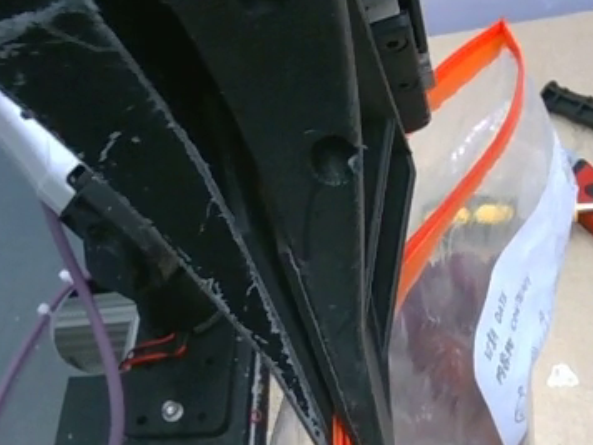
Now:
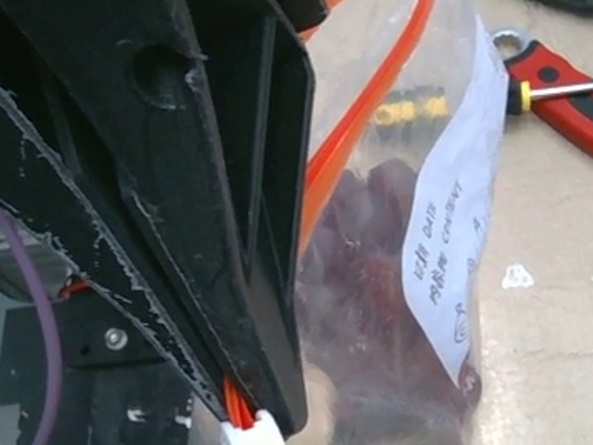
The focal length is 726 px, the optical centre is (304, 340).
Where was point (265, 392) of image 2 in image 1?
[368, 432]
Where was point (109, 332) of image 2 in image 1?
[166, 404]
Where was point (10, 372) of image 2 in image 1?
[67, 436]
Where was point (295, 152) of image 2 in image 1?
[398, 232]
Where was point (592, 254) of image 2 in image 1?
out of view
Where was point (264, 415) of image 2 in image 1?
out of view
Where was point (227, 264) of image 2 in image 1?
[347, 309]
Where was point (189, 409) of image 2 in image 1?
out of view
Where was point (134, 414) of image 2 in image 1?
out of view
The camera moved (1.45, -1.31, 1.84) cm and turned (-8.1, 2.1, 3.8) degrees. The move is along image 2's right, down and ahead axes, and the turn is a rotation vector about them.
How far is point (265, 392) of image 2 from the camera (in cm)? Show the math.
Same point in image 1: (368, 432)
Lens distortion: small
Corrected for the turn = (368, 432) rotated by (8.1, -2.1, -3.8) degrees = (343, 325)
Shift in x = 343 - 265 = 78 px
Pixels from centre = 343 - 304 = 39 px
Depth = (focal length · move right - pixels from centre · move ahead) / shift = (726 · 1.45 - 39 · 1.84) / 78 = (1052.7 - 71.76) / 78 = 980.94 / 78 = 12.6 cm
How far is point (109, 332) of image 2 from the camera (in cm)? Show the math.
Same point in image 1: (166, 404)
Lens distortion: small
Corrected for the turn = (166, 404) rotated by (8.1, -2.1, -3.8) degrees = (140, 311)
Shift in x = 140 - 109 = 31 px
Pixels from centre = 140 - 304 = -164 px
Depth = (focal length · move right - pixels from centre · move ahead) / shift = (726 · 1.45 - (-164) · 1.84) / 31 = (1052.7 - (-301.76)) / 31 = 1354.46 / 31 = 43.7 cm
